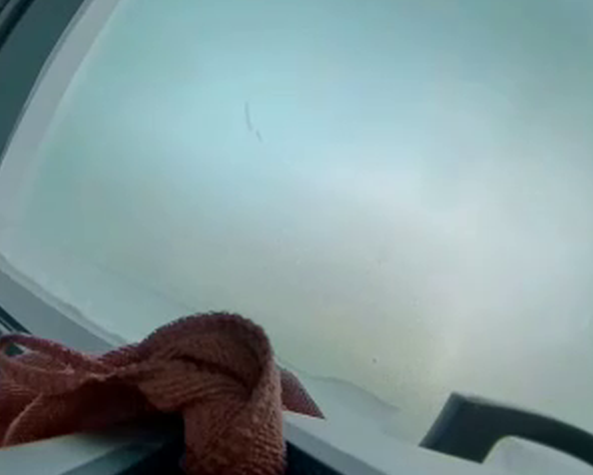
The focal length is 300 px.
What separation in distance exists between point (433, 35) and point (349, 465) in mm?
238

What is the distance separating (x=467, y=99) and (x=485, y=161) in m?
0.041

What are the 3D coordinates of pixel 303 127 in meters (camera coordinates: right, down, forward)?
(0.005, -0.064, 0.175)

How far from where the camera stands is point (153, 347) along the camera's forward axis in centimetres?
7.9

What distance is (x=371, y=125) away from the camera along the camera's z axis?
0.566ft

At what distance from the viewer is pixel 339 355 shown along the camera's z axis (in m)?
0.148

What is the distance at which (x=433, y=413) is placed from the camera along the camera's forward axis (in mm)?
139

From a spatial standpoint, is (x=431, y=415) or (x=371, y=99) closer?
(x=431, y=415)

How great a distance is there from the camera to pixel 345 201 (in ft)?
0.539

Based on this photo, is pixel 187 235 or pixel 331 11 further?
pixel 331 11

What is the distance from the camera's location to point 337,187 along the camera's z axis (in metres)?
0.166

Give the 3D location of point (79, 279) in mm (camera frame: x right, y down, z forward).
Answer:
(-143, 26, 166)

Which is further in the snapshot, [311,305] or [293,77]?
[293,77]

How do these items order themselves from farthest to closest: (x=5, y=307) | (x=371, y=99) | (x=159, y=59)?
(x=159, y=59), (x=371, y=99), (x=5, y=307)

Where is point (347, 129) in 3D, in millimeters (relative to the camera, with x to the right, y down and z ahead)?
(30, -62, 173)

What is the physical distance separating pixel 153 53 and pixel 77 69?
81 mm

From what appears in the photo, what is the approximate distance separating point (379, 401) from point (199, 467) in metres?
0.107

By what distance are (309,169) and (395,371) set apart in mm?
116

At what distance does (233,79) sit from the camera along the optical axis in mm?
187

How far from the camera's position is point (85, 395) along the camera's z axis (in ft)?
0.234

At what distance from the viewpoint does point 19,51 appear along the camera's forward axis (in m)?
0.175

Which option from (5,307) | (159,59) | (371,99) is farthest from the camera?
(159,59)

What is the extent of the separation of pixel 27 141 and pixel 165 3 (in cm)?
17.1
